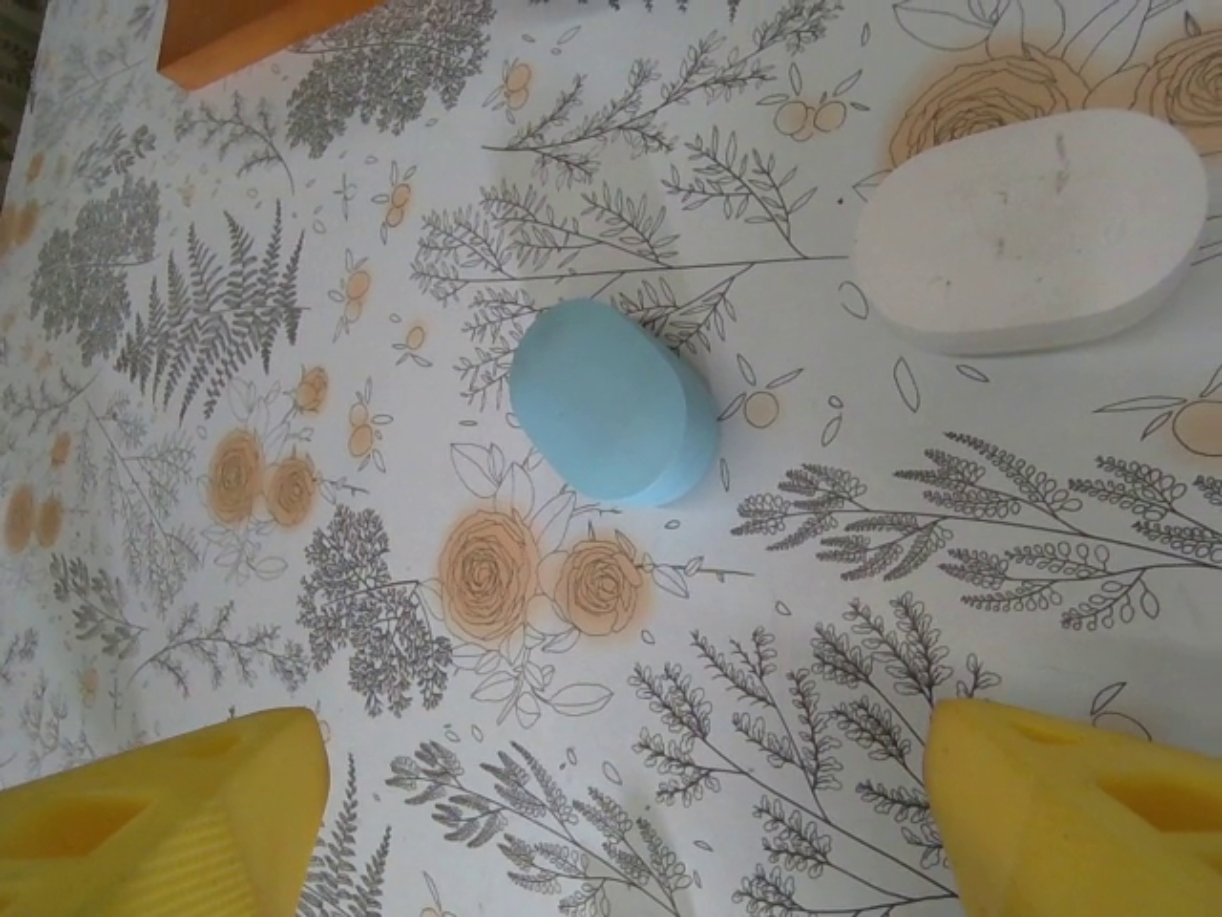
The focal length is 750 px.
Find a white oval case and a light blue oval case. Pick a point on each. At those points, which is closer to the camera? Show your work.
White oval case: pixel (1032, 230), depth ~ 13.4 cm
Light blue oval case: pixel (615, 402), depth ~ 17.9 cm
Comparison: 13.4 < 17.9
Answer: white oval case
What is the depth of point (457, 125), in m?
0.264
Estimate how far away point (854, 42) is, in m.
0.187
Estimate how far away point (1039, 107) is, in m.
0.161
